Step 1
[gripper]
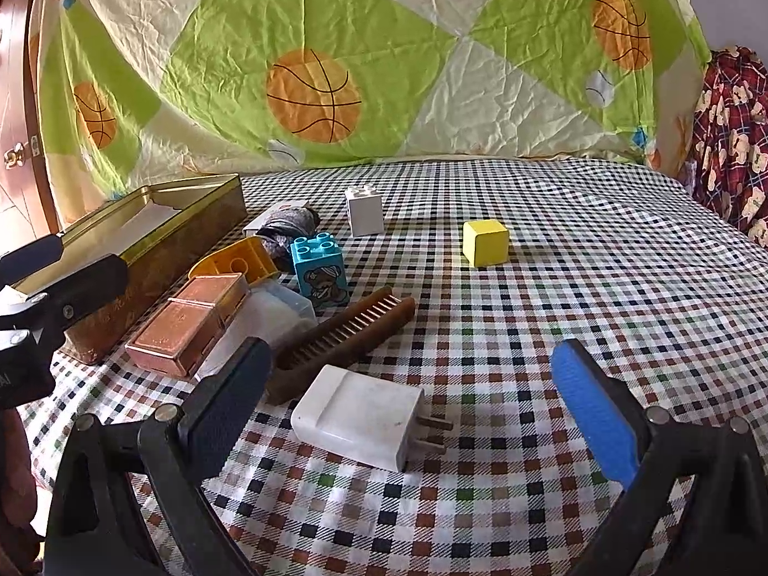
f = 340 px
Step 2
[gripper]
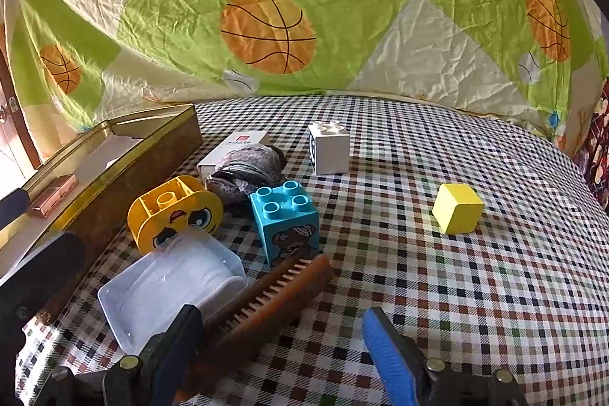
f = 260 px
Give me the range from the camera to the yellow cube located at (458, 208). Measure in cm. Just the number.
14.8
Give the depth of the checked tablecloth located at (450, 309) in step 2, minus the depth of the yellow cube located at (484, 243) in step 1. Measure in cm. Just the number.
-12.6
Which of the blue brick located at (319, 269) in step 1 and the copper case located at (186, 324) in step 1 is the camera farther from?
blue brick
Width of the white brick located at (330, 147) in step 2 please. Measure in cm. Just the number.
3.5
